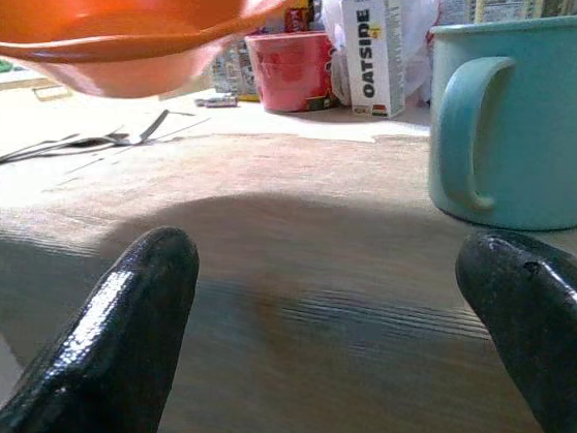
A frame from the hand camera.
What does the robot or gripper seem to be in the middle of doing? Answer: Handling tableware on a table
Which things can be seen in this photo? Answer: There is a teal mug, an orange bowl, a red container, an Oatside carton, some metal cutlery, a white plastic bag and two black gripper fingers on or above a wooden table.
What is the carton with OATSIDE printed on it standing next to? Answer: A red cup-like container
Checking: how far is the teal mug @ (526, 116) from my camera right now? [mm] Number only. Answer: 136
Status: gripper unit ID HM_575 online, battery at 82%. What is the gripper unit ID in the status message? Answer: The gripper unit ID is HM_575.
